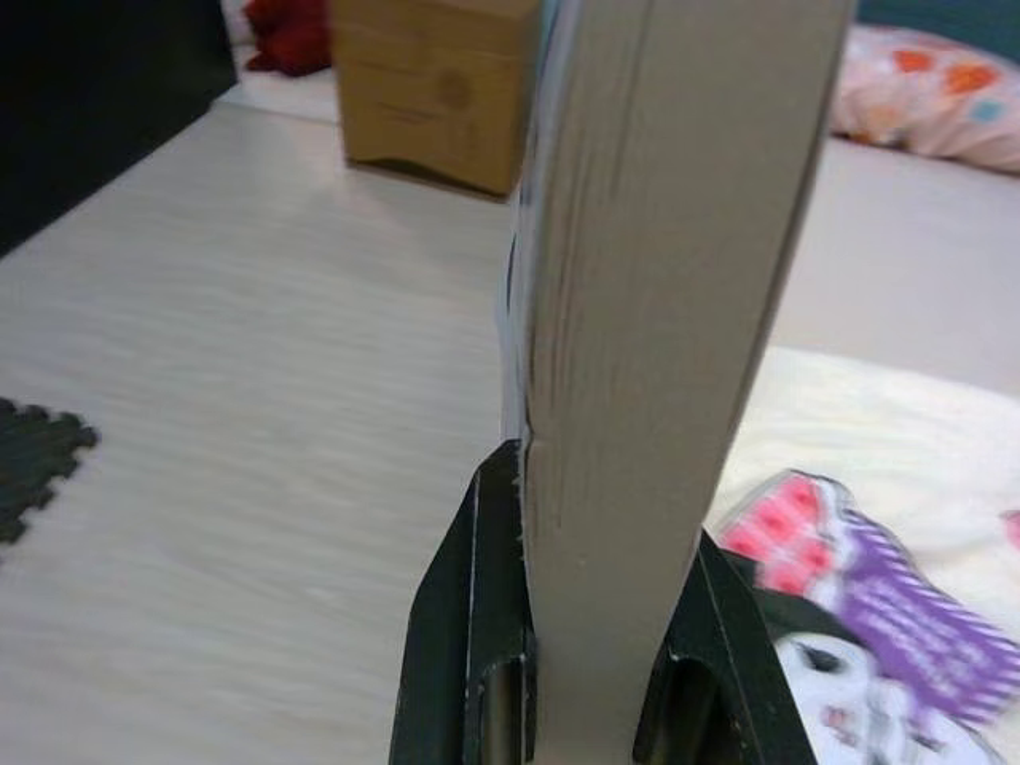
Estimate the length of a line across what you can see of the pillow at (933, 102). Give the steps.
Real size ≈ 16.8 cm
Edge pixels: (923, 153), (946, 39)
Apparent size = sqrt((946 - 923)^2 + (153 - 39)^2) = 116 px
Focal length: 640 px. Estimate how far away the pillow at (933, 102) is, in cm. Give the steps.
Distance = focal length * real size / apparent size = 640 * 16.8 / 116 = 92.7 cm
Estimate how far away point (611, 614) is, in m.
0.063
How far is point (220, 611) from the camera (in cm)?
82.3
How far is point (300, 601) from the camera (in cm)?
83.6
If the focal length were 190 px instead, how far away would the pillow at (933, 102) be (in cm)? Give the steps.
Distance = focal length * real size / apparent size = 190 * 16.8 / 116 = 27.5 cm
